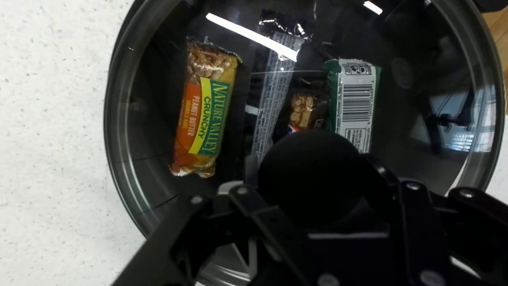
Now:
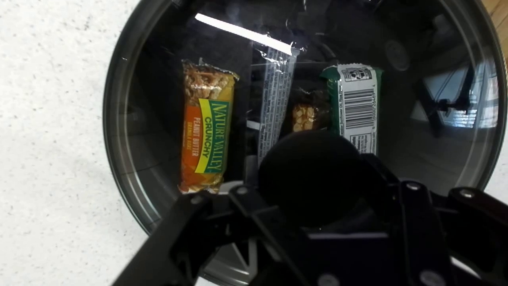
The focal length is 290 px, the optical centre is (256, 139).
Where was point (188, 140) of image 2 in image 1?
[185, 118]
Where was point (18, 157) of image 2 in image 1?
[4, 123]
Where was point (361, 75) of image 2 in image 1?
[361, 70]
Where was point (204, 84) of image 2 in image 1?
[207, 64]
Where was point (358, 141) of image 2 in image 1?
[353, 135]
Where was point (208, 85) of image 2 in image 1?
[210, 64]
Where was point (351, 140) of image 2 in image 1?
[346, 133]
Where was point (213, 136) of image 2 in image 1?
[210, 117]
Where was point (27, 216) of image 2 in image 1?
[6, 187]
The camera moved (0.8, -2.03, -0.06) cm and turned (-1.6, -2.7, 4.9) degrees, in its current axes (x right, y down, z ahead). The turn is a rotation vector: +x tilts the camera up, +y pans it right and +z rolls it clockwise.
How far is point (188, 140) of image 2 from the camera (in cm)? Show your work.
Match in image 1: (185, 118)
Lens distortion: small
Corrected for the turn = (185, 118) rotated by (1.6, 2.7, -4.9) degrees = (197, 116)
Shift in y = 116 - 140 = -24 px
Pixels from centre = 116 - 139 = -23 px
Depth = (focal length * move down - pixels from centre * move ahead) / shift = (290 * (-2.03) - (-23) * (-0.06)) / (-24) = (-588.7 - 1.38) / (-24) = -590.08 / (-24) = 24.6 cm
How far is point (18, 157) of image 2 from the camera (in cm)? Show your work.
Match in image 1: (4, 123)
Lens distortion: small
Corrected for the turn = (4, 123) rotated by (1.6, 2.7, -4.9) degrees = (26, 136)
Shift in y = 136 - 157 = -21 px
Pixels from centre = 136 - 139 = -3 px
Depth = (focal length * move down - pixels from centre * move ahead) / shift = (290 * (-2.03) - (-3) * (-0.06)) / (-21) = (-588.7 - 0.18) / (-21) = -588.88 / (-21) = 28.0 cm
